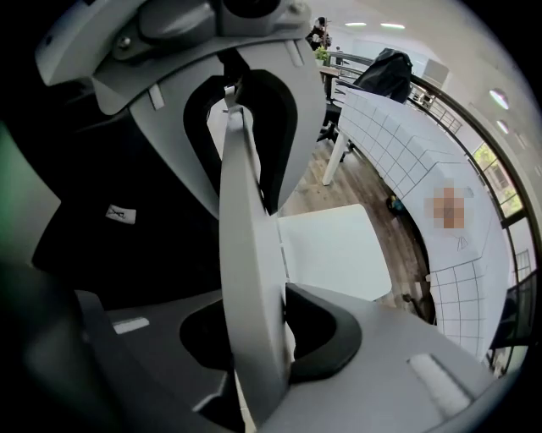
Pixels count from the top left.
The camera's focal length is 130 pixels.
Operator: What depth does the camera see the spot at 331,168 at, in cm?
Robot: Roughly 90.9 cm
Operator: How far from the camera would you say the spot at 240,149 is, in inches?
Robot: Roughly 3.0 in
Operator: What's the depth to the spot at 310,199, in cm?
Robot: Roughly 103.4 cm
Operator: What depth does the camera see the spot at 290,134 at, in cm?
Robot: Roughly 6.1 cm
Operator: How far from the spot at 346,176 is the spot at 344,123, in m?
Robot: Roughly 0.656 m
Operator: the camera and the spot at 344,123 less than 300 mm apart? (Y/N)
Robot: N
